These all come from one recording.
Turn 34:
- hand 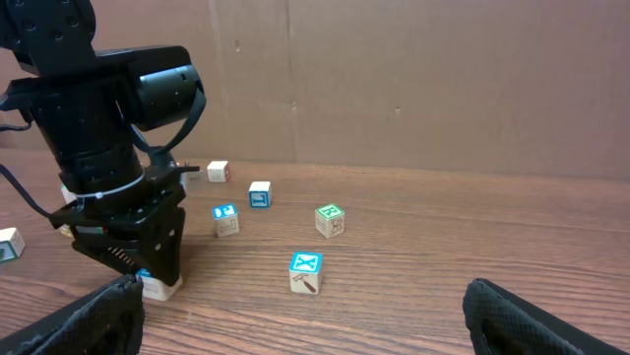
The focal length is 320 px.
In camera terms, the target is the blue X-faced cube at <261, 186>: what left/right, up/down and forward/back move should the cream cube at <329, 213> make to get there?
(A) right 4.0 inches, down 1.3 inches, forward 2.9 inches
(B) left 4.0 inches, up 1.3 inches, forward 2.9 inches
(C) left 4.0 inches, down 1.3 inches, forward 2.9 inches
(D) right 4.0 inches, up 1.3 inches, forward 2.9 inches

(B)

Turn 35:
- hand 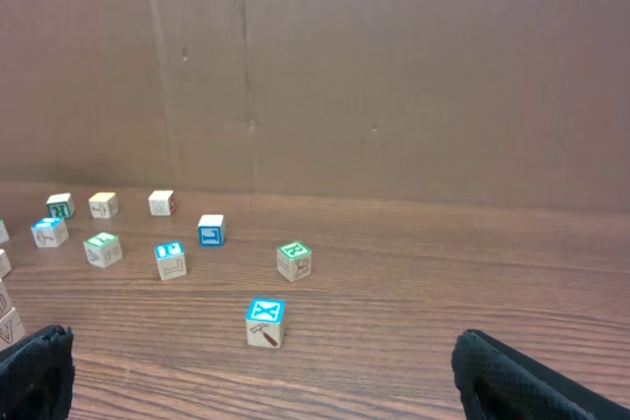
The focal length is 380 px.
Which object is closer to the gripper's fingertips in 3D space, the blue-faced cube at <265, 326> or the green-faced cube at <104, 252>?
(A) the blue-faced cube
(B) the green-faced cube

(A)

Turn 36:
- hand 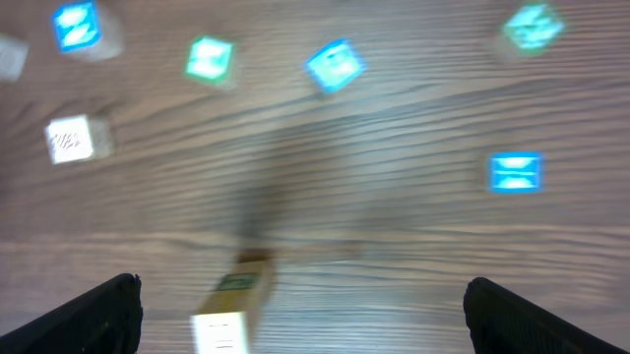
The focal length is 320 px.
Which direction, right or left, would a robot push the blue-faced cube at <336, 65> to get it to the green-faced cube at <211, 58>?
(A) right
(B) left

(B)

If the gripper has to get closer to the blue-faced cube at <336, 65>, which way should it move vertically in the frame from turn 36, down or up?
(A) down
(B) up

(B)

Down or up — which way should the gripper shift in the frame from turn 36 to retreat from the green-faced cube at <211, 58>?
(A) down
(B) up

(A)

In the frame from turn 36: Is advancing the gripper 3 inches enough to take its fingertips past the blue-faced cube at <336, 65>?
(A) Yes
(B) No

(B)

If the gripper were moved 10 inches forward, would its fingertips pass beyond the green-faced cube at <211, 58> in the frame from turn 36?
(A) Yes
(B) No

(A)

